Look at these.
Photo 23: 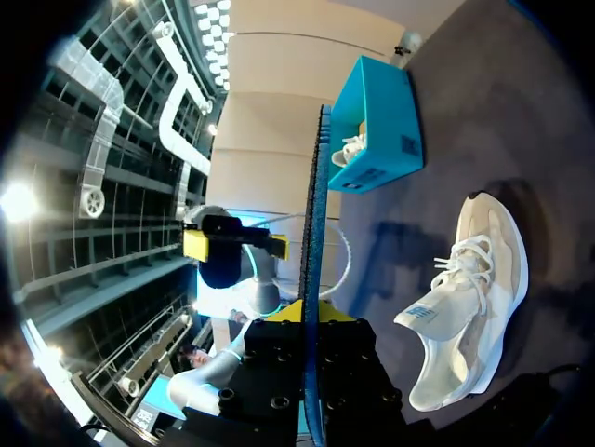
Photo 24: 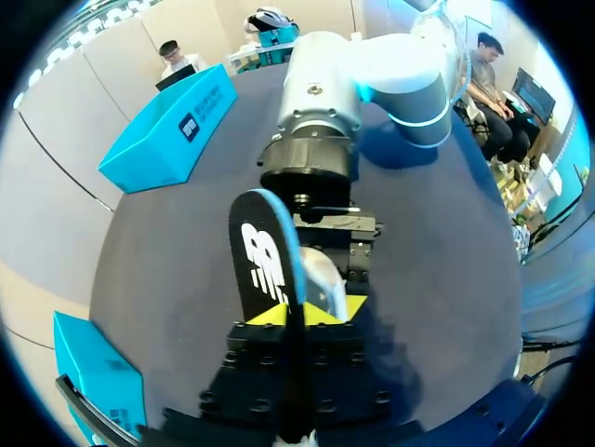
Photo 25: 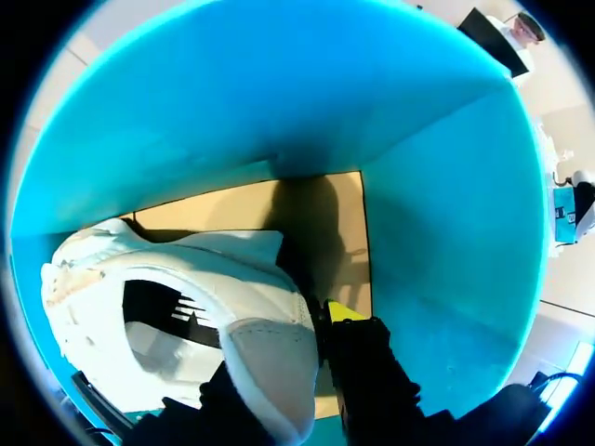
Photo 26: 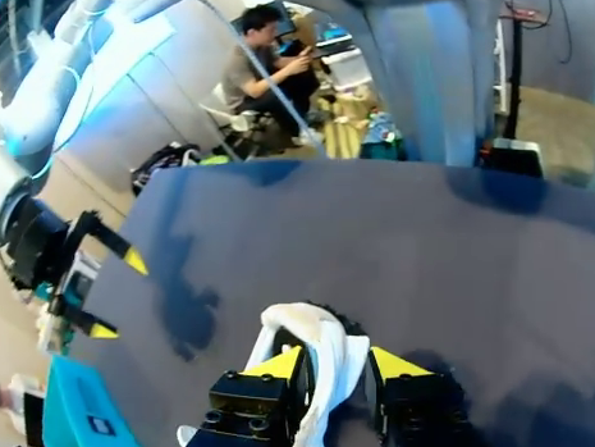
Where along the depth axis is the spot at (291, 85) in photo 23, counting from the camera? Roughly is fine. approx. 1840 millimeters
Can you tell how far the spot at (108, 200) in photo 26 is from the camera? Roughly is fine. approx. 1817 millimeters
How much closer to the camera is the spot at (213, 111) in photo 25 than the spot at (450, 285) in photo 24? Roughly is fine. 145 millimeters
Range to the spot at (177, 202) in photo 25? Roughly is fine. approx. 135 millimeters
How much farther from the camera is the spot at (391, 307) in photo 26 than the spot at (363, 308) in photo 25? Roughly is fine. 126 millimeters
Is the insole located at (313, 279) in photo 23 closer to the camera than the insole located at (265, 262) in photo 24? yes
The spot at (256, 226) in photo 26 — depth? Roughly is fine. approx. 470 millimeters
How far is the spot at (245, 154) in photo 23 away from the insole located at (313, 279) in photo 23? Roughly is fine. approx. 2112 millimeters
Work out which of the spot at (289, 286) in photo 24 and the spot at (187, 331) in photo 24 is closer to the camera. the spot at (289, 286) in photo 24
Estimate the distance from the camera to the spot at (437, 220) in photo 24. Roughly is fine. approx. 229 millimeters
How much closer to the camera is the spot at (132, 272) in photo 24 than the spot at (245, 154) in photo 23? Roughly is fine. 1608 millimeters
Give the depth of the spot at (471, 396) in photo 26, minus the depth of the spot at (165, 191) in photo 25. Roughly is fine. 83 millimeters
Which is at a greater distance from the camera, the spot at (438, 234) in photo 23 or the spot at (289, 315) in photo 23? the spot at (438, 234) in photo 23
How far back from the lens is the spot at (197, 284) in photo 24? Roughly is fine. approx. 260 millimeters
